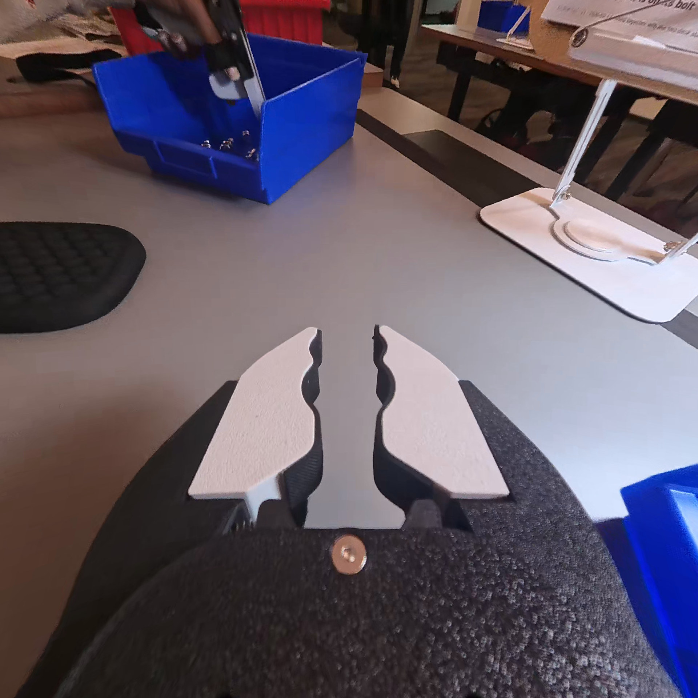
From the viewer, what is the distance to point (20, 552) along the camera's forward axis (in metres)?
0.15

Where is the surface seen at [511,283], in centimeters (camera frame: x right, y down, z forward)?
(16.6, -6.7, 29.9)

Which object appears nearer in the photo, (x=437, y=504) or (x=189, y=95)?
(x=437, y=504)

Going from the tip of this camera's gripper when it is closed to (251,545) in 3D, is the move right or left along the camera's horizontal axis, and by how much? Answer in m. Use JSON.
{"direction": "left", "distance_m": 0.016}

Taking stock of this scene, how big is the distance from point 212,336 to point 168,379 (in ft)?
0.15

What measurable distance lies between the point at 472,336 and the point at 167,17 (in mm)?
461

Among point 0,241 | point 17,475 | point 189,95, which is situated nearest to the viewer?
point 17,475

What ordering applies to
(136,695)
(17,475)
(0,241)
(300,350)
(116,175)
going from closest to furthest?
(136,695) < (300,350) < (17,475) < (0,241) < (116,175)

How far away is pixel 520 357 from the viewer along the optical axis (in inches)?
9.56

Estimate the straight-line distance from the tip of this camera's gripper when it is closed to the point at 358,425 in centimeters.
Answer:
8.2

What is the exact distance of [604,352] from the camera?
0.25 metres

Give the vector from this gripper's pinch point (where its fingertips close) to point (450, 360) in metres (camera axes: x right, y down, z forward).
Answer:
(0.083, 0.018, 0.093)

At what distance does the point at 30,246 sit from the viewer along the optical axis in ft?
0.84

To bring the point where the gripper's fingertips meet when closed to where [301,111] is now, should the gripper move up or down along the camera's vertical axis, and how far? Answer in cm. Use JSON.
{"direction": "up", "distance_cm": 26.0}

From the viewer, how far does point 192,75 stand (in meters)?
0.41

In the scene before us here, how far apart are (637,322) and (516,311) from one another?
4.56 inches

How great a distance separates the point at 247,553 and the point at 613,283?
1.310ft

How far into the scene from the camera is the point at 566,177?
1.174 ft

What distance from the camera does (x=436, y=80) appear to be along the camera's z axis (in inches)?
146.46

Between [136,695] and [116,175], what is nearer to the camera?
[136,695]

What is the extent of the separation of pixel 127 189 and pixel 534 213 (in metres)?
0.51

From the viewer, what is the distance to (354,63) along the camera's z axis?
15.71 inches

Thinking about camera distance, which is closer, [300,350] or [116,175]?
[300,350]

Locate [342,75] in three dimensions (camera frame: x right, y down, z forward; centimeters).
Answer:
(-0.8, -35.7, 38.2)

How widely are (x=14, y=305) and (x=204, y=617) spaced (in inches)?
11.66

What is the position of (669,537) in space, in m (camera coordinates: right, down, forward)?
(0.146, 0.086, 0.133)

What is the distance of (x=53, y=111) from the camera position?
47.9cm
